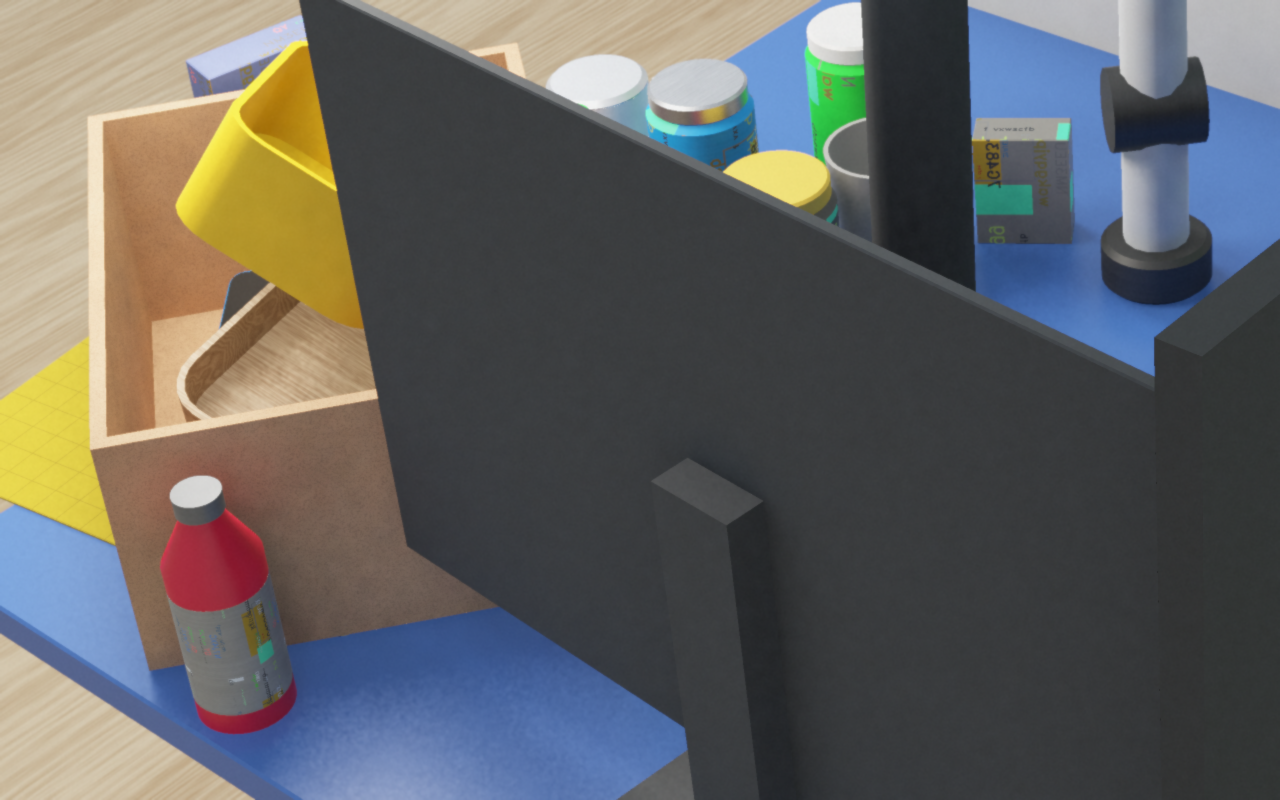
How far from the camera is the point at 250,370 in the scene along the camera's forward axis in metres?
1.969

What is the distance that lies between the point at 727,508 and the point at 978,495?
0.568ft

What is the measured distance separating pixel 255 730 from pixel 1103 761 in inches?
24.66

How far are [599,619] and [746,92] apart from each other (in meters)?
0.529

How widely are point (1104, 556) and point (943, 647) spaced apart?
0.487 feet

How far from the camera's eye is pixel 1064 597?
1340mm

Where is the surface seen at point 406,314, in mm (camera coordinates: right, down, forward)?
(-129, -47, 1687)

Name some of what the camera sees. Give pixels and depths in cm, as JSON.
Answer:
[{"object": "box", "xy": [1024, 180], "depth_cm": 212.7}]

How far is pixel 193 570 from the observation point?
175.8cm

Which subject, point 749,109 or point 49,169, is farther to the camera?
point 49,169

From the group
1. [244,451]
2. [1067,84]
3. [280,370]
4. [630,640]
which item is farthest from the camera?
[1067,84]

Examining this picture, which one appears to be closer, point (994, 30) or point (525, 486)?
point (525, 486)

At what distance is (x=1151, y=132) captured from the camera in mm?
2007

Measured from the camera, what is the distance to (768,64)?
2.408 m

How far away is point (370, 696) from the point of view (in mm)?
1837

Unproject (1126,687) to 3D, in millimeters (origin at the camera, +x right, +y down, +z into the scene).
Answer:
(213, 126, 1336)

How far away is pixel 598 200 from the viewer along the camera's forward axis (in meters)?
1.479

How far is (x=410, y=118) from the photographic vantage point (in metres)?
1.581
